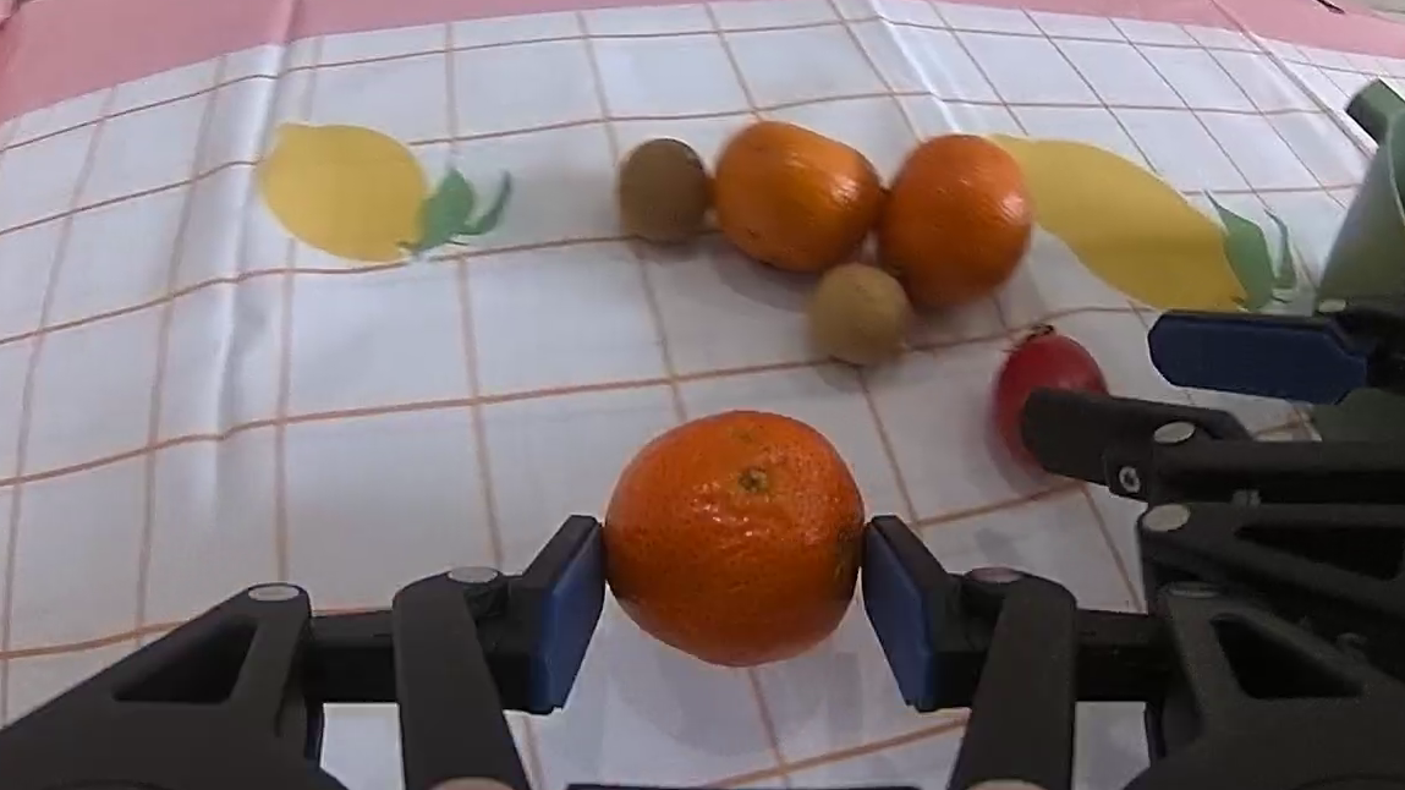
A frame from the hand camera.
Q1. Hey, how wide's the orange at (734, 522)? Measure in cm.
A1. I'd estimate 4.1 cm.

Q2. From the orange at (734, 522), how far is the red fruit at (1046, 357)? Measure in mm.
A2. Estimated: 122 mm.

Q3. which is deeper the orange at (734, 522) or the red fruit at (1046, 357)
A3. The red fruit is more distant.

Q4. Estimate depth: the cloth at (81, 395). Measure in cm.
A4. The depth is 20.5 cm.

